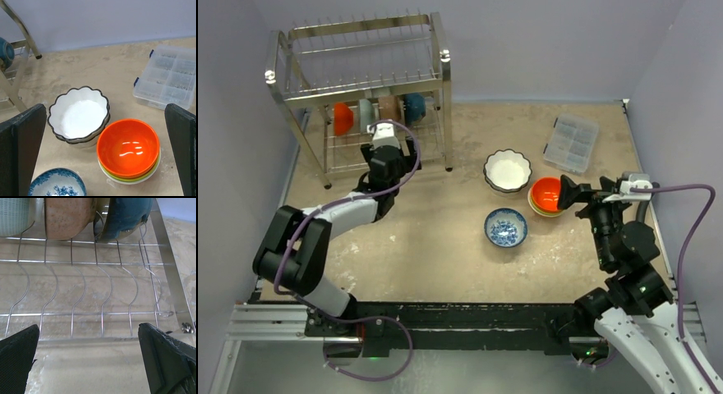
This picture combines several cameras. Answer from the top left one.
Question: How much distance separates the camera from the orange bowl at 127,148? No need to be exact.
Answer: Approx. 39 cm

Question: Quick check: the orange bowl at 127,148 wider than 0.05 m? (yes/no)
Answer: Yes

